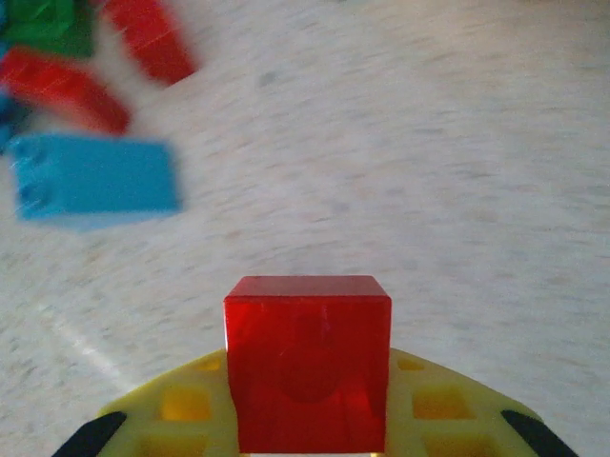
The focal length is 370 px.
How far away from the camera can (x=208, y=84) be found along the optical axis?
177 millimetres

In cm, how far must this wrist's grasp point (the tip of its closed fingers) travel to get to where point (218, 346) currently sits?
8.5

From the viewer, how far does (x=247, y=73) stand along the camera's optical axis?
0.585ft

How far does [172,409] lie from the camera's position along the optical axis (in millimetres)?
64

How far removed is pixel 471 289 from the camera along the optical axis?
170 millimetres

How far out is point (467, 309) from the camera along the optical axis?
16.9 cm

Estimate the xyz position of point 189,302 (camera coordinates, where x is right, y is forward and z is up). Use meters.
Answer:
(-0.053, 0.167, -0.032)

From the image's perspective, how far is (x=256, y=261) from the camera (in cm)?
17.0

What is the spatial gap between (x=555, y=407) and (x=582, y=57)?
0.549ft

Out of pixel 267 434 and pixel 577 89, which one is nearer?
pixel 267 434

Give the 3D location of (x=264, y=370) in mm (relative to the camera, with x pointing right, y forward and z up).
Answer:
(-8, 68, -25)

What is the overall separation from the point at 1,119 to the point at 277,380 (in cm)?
18.1

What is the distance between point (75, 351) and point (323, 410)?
14.5cm

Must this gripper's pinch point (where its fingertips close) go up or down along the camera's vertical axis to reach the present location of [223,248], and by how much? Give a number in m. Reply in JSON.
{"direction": "up", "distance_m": 0.027}

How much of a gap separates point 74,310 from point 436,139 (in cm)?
18.4

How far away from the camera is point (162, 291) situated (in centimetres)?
16.8

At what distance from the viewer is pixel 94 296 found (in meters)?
0.167

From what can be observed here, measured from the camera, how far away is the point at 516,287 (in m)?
0.170

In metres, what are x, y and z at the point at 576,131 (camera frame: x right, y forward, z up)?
(0.130, 0.178, 0.048)

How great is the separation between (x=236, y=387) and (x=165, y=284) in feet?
0.362

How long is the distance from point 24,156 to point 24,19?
7.4 cm

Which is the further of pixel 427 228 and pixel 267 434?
pixel 427 228

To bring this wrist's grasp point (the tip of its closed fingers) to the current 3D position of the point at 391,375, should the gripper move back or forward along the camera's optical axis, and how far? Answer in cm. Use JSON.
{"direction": "back", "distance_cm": 1.8}

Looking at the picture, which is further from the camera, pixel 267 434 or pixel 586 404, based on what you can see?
pixel 586 404

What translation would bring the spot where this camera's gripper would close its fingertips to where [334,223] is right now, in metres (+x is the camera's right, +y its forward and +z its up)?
(0.011, 0.079, 0.039)
